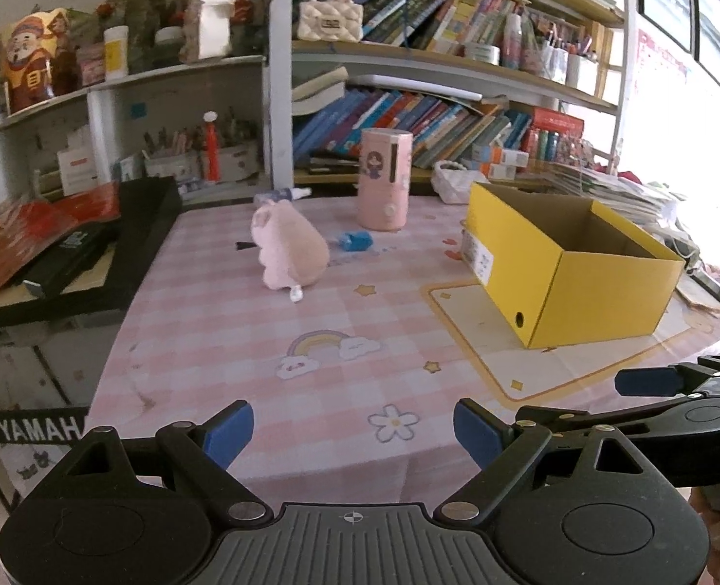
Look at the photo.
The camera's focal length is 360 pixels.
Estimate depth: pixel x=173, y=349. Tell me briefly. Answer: In camera coordinates, pixel x=173, y=349 has a depth of 12.9 inches.
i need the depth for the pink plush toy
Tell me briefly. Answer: The camera is separated from the pink plush toy by 15.5 inches.
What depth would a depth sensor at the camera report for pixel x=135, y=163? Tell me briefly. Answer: Pixel x=135, y=163 lies at roughly 28.5 inches from the camera.
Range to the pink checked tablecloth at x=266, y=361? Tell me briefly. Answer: Looking through the camera, the pink checked tablecloth at x=266, y=361 is about 12.7 inches away.
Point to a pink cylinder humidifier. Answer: x=383, y=179
